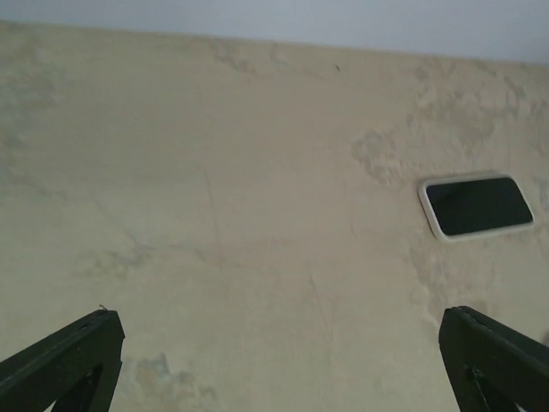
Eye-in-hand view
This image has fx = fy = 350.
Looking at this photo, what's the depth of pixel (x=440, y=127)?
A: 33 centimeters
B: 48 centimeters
B
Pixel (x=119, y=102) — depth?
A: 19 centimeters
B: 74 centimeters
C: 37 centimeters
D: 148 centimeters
C
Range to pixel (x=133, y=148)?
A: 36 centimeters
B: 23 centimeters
A
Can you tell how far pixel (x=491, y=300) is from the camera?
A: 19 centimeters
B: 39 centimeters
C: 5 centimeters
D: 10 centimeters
B
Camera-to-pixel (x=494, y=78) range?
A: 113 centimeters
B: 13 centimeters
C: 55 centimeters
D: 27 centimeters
C
